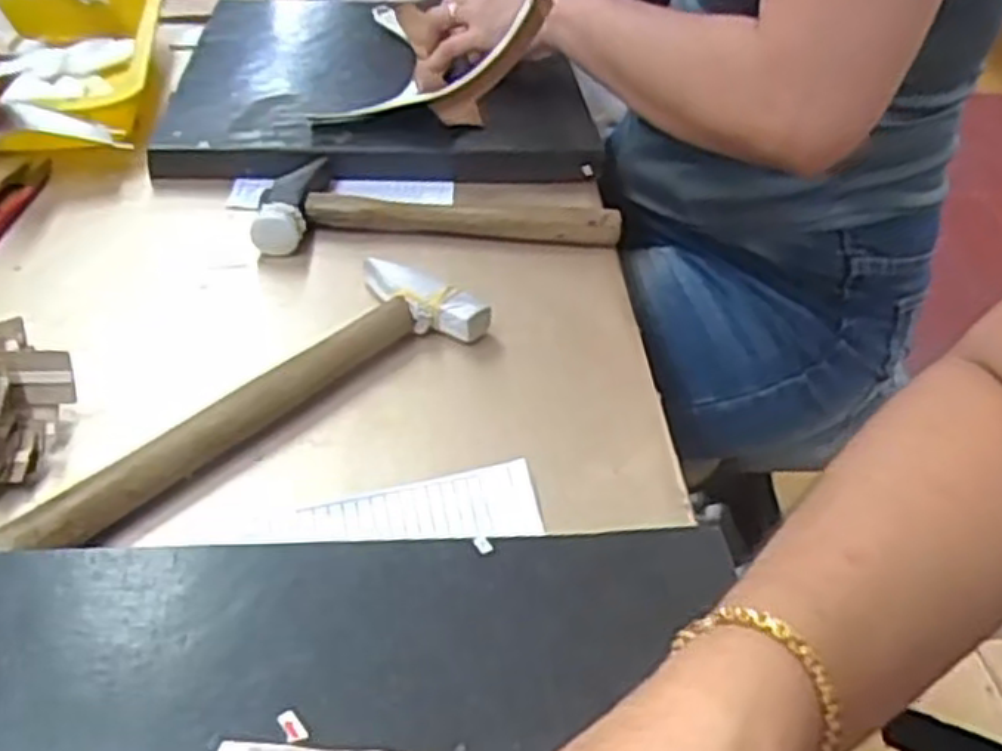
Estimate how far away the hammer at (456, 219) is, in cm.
61.6
